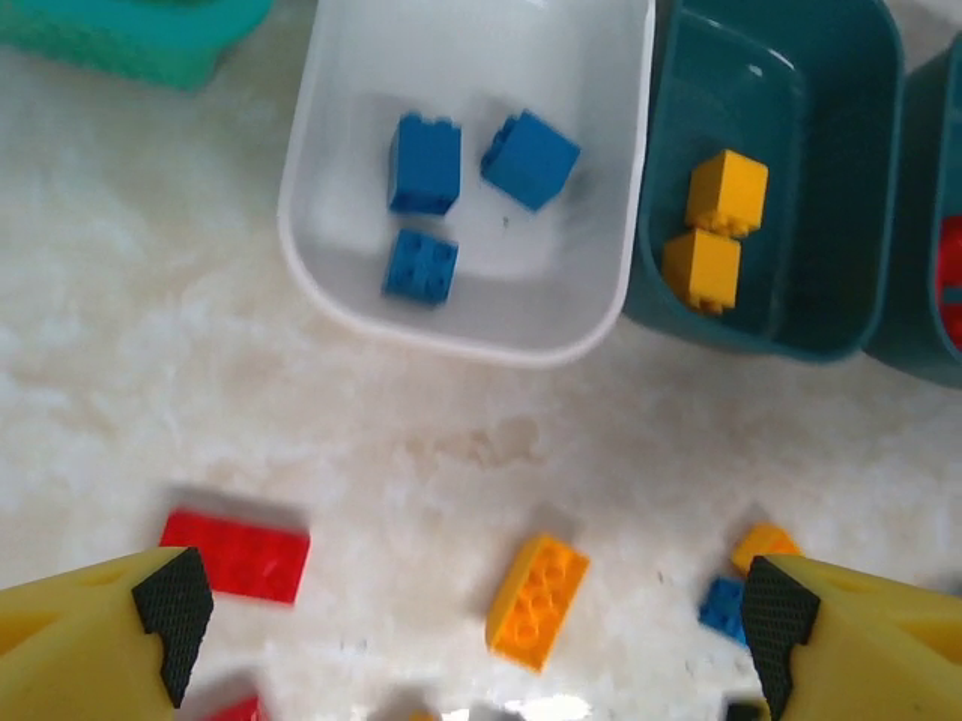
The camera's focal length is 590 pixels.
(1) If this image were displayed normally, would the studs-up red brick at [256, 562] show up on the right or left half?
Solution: left
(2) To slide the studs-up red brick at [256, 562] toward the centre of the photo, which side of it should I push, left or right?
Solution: left
